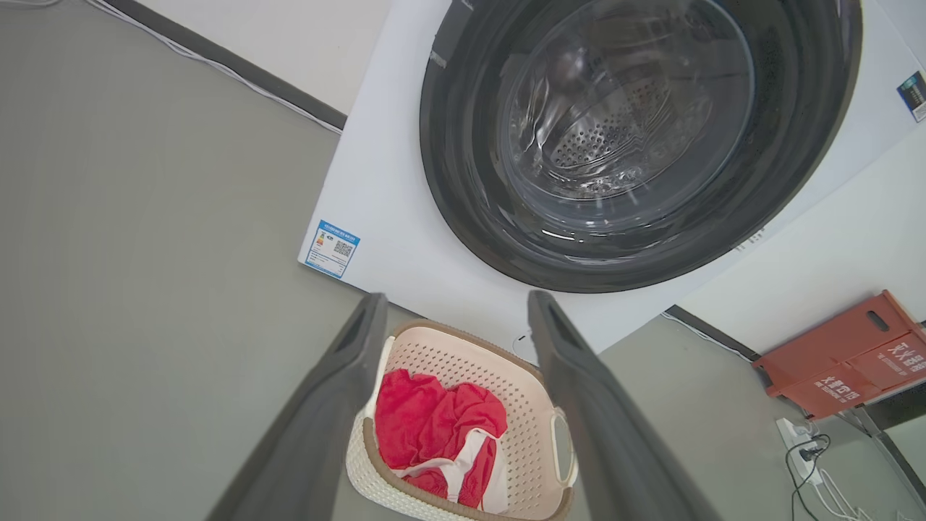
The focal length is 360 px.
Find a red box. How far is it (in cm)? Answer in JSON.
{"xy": [856, 357], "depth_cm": 136.5}
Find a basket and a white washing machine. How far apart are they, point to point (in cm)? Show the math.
Basket: at (432, 349), depth: about 58.1 cm
White washing machine: at (593, 140), depth: about 50.3 cm
Difference in the image plane: about 39.1 cm
Depth difference = 58.1 - 50.3 = 7.8 cm
Distance = sqrt(difference in the image plane^2 + depth difference^2) = sqrt(39.1^2 + 7.8^2) = 39.9 cm
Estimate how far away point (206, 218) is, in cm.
63.5
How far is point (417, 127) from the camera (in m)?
0.466
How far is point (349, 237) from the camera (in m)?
0.608
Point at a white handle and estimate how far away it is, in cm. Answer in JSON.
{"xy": [567, 482], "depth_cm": 46.8}
